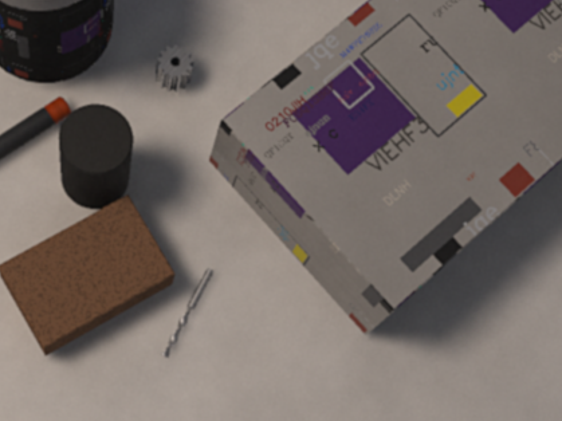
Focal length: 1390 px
Pixel 353,174 to the box at 86,274, how far?
a: 4.5cm b: 8.0cm c: 14.3cm d: 2.5cm
c
I want to know how far pixel 28,50 is from pixel 307,62.
a: 14.2cm b: 20.2cm c: 28.6cm
a
Based on this photo, what's the distance between pixel 405,19 and pixel 443,235?
a: 42.2cm b: 81.1cm c: 11.4cm d: 21.9cm
c
depth from camera for pixel 307,62
a: 39.3cm b: 22.1cm c: 124.7cm d: 70.0cm
d
For this image, determine the depth of the box at 86,274.
a: 46.2cm b: 30.5cm c: 70.1cm
c
